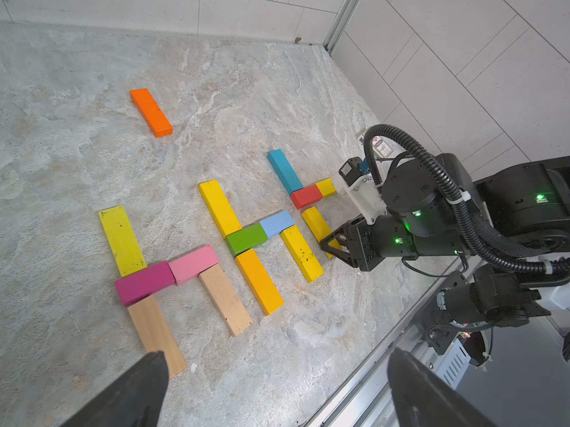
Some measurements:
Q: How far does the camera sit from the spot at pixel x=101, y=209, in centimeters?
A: I'd say 30.3 centimeters.
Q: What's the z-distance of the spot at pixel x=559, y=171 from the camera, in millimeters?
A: I'd say 224 millimeters.
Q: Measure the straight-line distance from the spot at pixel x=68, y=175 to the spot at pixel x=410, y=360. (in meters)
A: The distance is about 0.402 meters.
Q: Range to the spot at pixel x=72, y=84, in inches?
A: 14.5 inches or so.
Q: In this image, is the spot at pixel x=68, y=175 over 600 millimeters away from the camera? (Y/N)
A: N.
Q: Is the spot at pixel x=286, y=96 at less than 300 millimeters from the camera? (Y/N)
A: N.
